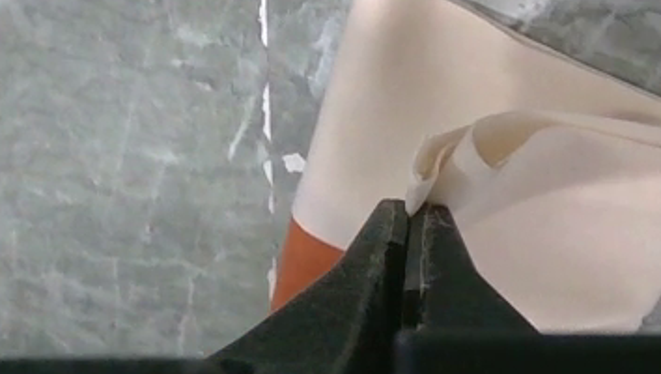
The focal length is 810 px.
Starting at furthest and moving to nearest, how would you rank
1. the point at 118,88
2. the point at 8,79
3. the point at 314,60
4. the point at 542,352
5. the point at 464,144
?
the point at 8,79 → the point at 118,88 → the point at 314,60 → the point at 464,144 → the point at 542,352

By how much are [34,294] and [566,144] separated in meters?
0.242

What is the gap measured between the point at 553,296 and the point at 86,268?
185mm

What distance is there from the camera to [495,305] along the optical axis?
9.4 cm

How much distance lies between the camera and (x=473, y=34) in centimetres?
17.0

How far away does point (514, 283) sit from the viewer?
18.3cm

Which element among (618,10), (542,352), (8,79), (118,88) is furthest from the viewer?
(8,79)

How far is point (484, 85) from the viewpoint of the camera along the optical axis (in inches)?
6.84

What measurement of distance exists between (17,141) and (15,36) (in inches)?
1.69

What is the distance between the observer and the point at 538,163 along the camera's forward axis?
0.169 meters

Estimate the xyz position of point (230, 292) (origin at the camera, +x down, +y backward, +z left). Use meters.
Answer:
(0.033, -0.269, 0.030)

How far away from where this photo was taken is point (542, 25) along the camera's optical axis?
0.163 meters

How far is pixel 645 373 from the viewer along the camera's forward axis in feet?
0.109

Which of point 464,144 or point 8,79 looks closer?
point 464,144

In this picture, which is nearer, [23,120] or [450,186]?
[450,186]

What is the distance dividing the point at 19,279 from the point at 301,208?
164mm

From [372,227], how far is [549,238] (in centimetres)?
6.0

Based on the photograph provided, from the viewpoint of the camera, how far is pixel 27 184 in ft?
0.982

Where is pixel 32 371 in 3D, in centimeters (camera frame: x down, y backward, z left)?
(0.8, -3.7, 1.2)

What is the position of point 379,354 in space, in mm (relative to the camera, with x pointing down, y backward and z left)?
(17, -86, -5)

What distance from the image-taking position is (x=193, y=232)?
263 millimetres

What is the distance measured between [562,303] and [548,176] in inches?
1.25
